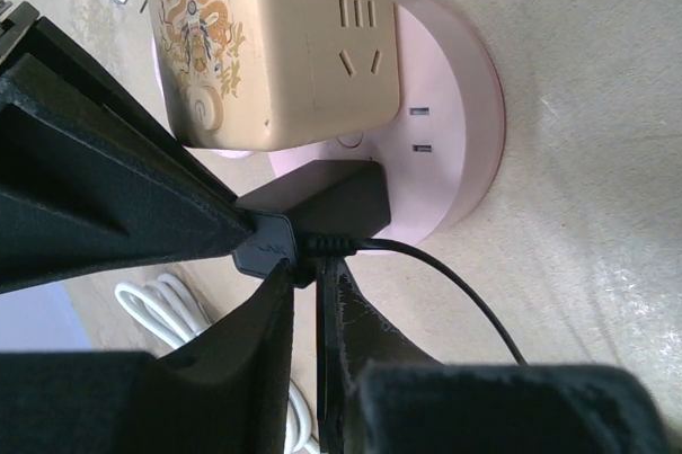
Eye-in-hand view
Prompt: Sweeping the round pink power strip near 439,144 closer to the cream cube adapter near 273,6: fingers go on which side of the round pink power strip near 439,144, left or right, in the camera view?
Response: right

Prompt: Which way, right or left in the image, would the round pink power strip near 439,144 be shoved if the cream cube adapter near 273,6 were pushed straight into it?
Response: right

